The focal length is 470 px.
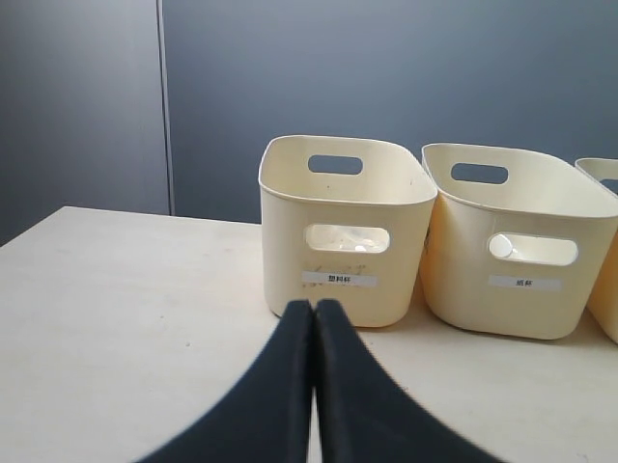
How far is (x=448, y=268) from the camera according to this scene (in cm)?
49.3

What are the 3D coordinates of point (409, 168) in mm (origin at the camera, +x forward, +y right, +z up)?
(599, 129, 53)

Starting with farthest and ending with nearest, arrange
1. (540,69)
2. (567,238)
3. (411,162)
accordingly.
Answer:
(540,69) → (411,162) → (567,238)

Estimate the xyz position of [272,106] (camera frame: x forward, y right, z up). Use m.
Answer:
(1.042, -0.077, 0.227)

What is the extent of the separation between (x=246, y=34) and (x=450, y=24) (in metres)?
0.41

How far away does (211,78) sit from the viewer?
3.430 ft

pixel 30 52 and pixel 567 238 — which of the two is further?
pixel 30 52

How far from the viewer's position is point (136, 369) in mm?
434

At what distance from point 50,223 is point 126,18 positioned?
506mm

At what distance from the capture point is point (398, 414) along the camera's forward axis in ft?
0.23

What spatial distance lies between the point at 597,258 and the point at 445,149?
0.25 m

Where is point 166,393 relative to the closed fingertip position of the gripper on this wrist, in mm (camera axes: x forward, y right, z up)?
(290, -123, -125)

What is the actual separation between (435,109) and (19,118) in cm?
94.9

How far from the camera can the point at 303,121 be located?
3.416 feet

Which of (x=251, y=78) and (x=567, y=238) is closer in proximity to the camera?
(x=567, y=238)

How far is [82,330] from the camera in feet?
1.59

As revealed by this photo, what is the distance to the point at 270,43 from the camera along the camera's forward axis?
3.243 feet

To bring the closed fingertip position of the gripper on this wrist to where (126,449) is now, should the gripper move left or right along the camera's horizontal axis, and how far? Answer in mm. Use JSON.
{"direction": "left", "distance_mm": 136}

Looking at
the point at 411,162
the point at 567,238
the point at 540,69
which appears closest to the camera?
the point at 567,238

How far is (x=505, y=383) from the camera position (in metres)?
0.45

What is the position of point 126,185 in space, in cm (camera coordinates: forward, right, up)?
(117.0, -44.3, 6.0)

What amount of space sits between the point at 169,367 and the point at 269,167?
0.26 meters

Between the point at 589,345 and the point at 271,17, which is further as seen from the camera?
the point at 271,17

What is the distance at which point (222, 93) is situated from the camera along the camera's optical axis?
105.4cm

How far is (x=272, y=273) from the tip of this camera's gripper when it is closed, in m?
0.38

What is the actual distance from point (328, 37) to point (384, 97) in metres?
0.17

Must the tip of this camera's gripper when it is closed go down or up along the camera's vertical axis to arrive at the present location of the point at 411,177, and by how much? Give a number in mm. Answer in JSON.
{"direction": "up", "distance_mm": 71}
